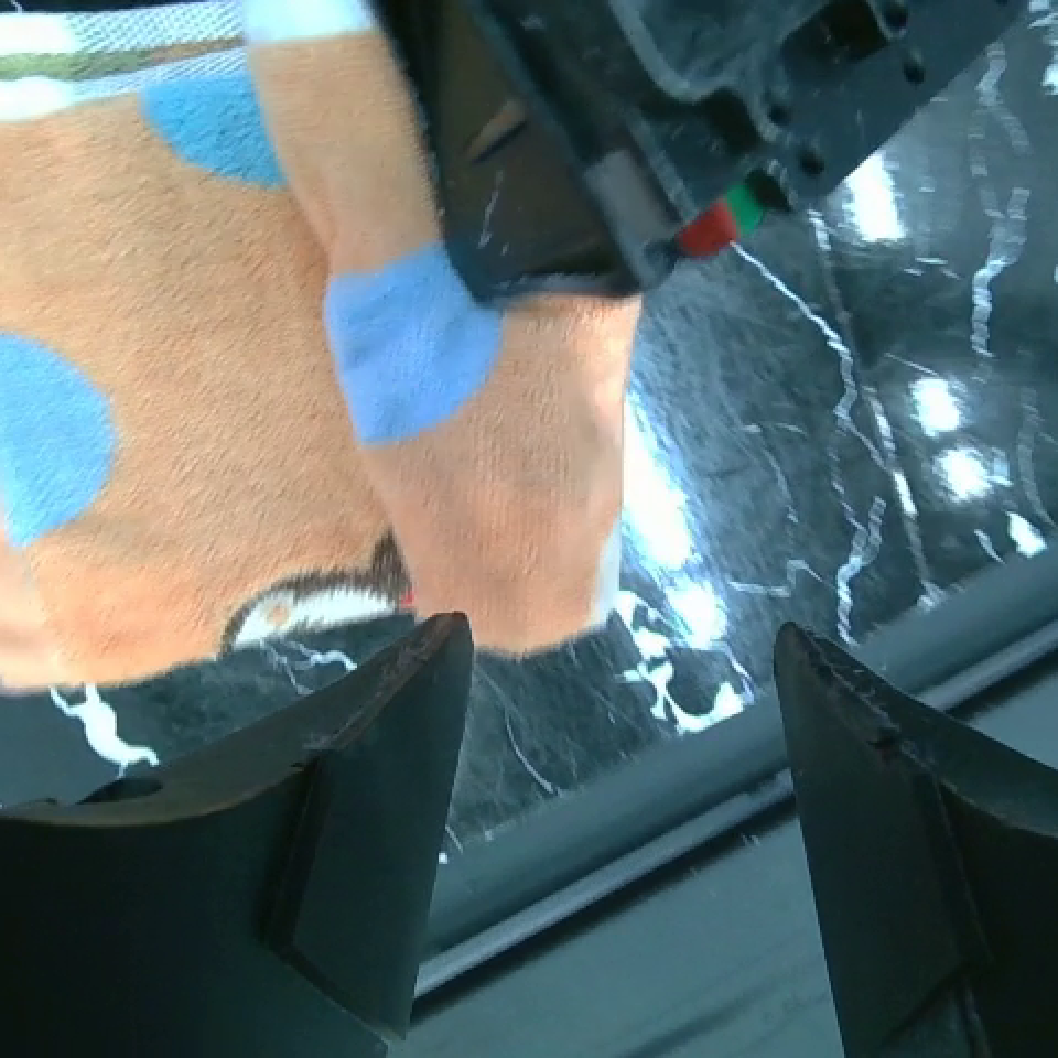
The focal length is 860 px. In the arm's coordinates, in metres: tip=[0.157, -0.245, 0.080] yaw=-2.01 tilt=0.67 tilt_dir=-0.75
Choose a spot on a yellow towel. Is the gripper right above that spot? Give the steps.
Yellow towel: pixel (230, 417)
Where the gripper would land: (583, 586)
Error right in the picture: about -0.071 m
Error up in the picture: about 0.035 m
Picture right, in the arm's axes = (cos(yaw), sin(yaw)) = (cos(-2.01), sin(-2.01)) = (-0.425, -0.905)
Picture up, in the arm's axes = (-sin(yaw), cos(yaw)) = (0.905, -0.425)
Move = error right * picture right + error up * picture up = -0.071 * (-0.425, -0.905) + 0.035 * (0.905, -0.425) = (0.062, 0.049) m
Target = tip + move = (0.157, -0.245) + (0.062, 0.049) = (0.219, -0.196) m
Distance to move = sqrt(0.062^2 + 0.049^2) = 0.079 m
Lined up (within 0.02 m)? 0.079 >= 0.02, so no
